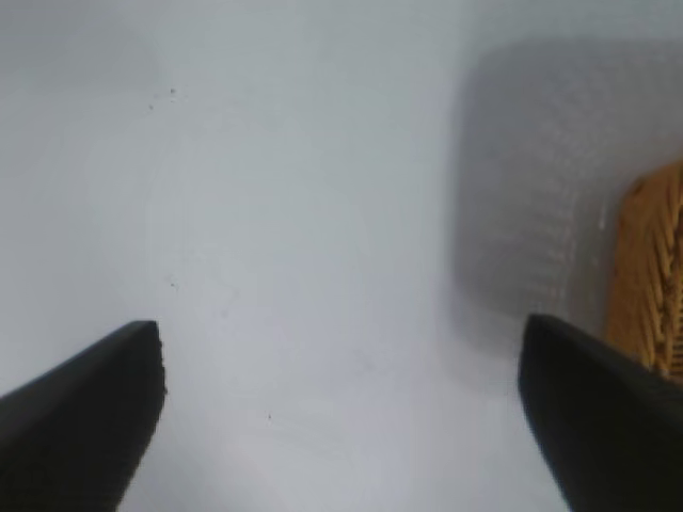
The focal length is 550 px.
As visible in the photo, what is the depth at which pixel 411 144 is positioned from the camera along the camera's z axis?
0.945 ft

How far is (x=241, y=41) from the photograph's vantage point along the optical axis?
0.897ft

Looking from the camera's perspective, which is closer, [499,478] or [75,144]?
[75,144]

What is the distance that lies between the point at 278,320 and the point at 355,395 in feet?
0.209

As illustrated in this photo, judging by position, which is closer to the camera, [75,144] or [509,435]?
[75,144]

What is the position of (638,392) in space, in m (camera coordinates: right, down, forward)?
(0.046, 0.024, 0.087)

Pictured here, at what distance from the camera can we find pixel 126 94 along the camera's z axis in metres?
0.277

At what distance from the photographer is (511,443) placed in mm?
331

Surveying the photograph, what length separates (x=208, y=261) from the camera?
0.299 metres

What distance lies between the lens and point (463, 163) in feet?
0.955

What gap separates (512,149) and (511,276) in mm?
70

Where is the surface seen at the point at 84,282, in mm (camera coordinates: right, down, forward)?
(-142, 22, 299)

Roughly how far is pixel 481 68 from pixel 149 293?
0.212 meters

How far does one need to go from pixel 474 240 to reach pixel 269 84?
136mm

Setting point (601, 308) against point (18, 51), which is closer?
point (18, 51)

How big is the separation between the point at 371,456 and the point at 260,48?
237 millimetres

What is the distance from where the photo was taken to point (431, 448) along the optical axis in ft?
1.081

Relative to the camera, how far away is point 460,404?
32.4 cm

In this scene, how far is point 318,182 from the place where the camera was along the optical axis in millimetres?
291

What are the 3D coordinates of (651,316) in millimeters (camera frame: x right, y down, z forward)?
(131, 32, 240)

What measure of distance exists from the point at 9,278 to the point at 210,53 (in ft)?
0.531
